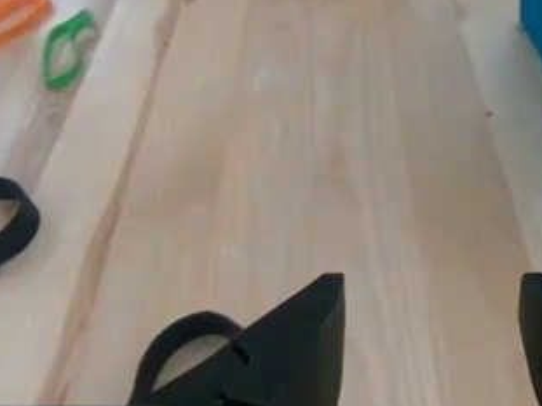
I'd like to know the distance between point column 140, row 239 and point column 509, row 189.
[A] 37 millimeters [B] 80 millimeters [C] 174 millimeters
C
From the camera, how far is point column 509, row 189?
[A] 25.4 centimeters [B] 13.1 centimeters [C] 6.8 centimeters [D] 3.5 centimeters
A
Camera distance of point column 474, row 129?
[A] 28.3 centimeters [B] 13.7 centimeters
A
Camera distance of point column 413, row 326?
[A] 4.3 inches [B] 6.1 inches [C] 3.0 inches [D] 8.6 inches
D
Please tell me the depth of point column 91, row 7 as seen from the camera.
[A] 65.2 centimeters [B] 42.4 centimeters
B
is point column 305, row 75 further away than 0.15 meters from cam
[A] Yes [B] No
A
